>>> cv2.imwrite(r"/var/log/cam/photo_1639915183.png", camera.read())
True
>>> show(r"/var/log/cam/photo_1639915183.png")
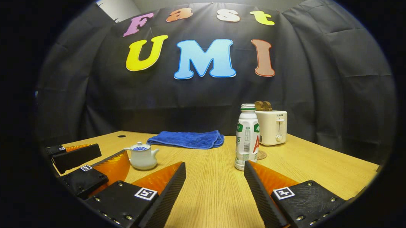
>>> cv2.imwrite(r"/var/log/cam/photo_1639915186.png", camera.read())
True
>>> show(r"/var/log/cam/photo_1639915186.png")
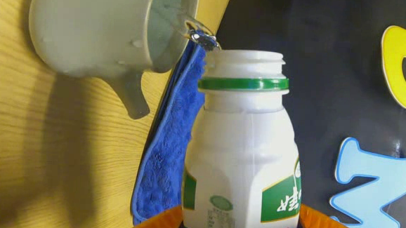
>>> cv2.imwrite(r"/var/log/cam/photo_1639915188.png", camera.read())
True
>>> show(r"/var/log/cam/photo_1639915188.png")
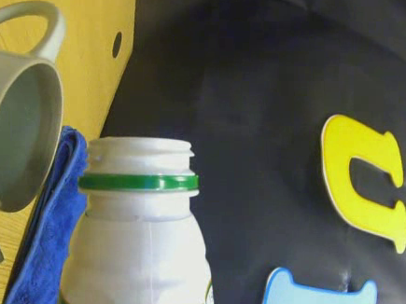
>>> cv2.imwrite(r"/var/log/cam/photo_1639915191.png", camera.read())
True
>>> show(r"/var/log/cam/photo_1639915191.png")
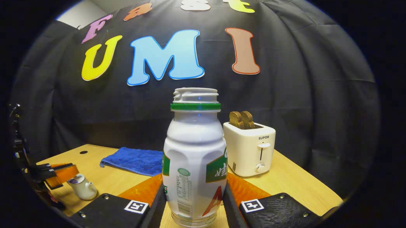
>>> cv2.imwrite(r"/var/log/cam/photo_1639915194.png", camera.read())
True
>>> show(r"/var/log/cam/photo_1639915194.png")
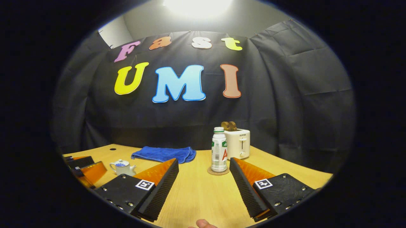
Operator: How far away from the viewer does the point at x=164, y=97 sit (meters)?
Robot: 0.611 meters.
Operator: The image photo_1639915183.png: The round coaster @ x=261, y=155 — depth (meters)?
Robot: 0.357 meters.
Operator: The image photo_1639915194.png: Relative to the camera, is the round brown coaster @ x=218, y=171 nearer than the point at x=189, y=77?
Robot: Yes.
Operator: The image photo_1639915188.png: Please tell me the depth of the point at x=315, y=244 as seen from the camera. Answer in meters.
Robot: 0.507 meters.
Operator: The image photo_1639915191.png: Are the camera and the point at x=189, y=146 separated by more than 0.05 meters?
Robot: Yes.
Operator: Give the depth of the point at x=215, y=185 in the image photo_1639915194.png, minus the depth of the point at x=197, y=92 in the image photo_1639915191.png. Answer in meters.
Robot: 0.157 meters.
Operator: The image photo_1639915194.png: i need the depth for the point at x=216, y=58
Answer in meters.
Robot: 0.706 meters.
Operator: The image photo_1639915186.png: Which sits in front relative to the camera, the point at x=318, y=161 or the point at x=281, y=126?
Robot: The point at x=281, y=126.
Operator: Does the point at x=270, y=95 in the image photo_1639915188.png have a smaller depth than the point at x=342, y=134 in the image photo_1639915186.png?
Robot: No.
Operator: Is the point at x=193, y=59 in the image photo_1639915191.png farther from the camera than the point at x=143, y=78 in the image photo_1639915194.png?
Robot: No.
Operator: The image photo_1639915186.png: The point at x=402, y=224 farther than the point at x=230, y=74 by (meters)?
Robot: 0.281 meters.
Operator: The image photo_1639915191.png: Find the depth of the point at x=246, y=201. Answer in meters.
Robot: 0.064 meters.
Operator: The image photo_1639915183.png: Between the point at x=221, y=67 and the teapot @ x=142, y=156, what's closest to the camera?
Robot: The teapot @ x=142, y=156.
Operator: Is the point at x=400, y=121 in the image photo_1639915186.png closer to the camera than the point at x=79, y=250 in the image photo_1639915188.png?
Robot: No.
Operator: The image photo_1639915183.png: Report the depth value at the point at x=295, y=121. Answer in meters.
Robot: 0.597 meters.
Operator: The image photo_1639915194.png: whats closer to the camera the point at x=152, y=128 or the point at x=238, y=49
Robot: The point at x=152, y=128.
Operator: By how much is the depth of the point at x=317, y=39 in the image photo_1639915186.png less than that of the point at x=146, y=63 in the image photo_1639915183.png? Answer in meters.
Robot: 0.169 meters.
